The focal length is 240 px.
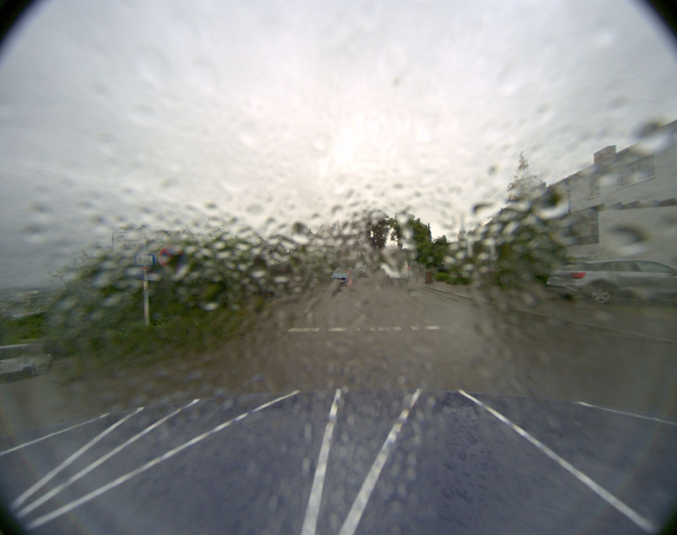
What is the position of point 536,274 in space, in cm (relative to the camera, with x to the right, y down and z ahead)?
(998, 23, 1208)

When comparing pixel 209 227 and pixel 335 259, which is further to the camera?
pixel 335 259

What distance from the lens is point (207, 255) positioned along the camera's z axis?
6.18 metres

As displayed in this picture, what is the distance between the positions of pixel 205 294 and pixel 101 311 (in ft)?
8.66

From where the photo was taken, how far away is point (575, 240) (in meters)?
13.8

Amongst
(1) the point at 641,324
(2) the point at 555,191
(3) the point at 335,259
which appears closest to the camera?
(1) the point at 641,324

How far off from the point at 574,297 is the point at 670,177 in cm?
1041

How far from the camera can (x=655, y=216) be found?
11484 millimetres

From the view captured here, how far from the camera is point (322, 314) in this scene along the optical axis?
27.9ft

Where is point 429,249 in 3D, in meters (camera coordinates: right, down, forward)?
(13.73, -3.19, 36.52)

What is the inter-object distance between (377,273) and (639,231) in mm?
30003

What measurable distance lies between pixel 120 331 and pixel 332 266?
77.4 feet

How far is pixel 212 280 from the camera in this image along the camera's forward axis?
6181mm

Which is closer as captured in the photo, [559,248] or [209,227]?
[209,227]

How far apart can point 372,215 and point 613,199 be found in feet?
215

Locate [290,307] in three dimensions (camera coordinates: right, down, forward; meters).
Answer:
(-2.00, 1.50, 9.54)

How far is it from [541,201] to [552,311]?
1562 centimetres

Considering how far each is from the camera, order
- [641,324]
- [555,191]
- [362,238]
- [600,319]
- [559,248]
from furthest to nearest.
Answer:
[362,238] → [555,191] → [559,248] → [600,319] → [641,324]

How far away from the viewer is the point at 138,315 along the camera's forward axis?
559cm

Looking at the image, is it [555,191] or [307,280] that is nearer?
[307,280]

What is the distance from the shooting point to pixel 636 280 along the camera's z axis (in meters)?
7.40

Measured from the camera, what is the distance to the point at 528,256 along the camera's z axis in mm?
11974

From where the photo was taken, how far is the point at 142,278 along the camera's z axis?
5369mm
